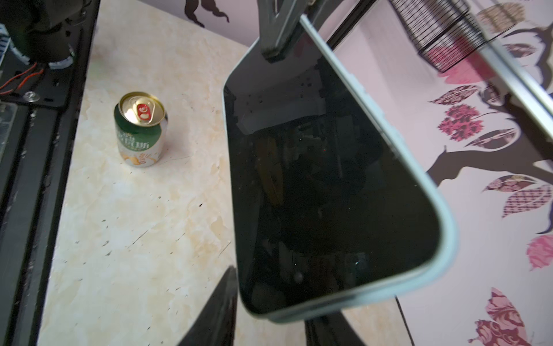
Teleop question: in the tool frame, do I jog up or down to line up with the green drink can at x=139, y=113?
Up.

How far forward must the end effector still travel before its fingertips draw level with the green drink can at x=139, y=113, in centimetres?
~19.9 centimetres.

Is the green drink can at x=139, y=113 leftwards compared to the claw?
Yes.

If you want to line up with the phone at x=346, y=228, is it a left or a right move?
Right.

